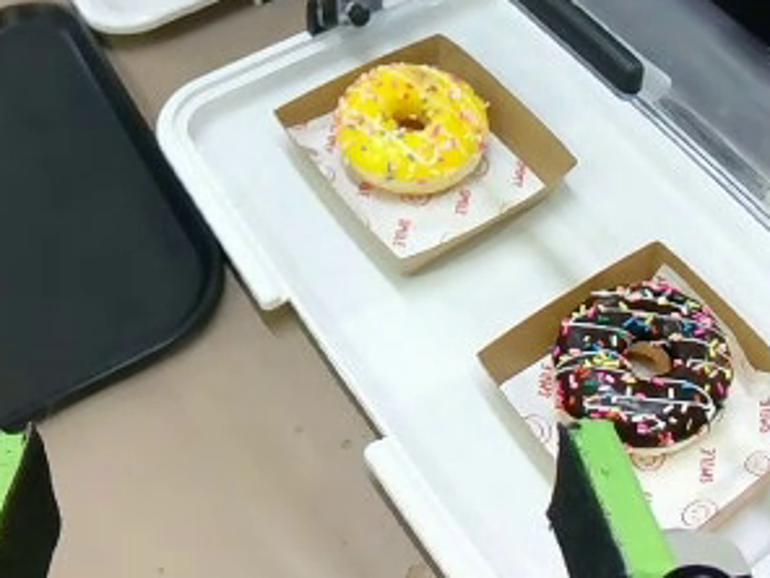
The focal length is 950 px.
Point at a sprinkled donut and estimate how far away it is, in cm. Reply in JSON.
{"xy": [641, 357], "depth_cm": 45.7}
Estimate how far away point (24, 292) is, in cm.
55.8
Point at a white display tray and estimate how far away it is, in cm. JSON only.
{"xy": [469, 480], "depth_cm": 45.0}
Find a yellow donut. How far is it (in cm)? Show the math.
Position in the image: (409, 123)
Edge pixels: (336, 116), (485, 141)
Apparent span = sqrt((485 - 336)^2 + (141 - 116)^2) = 151 px
Real span: about 9.2 cm
Distance = focal length * real span / apparent span = 950 * 9.2 / 151 = 57.9 cm
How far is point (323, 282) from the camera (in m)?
0.544
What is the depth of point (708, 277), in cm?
49.5
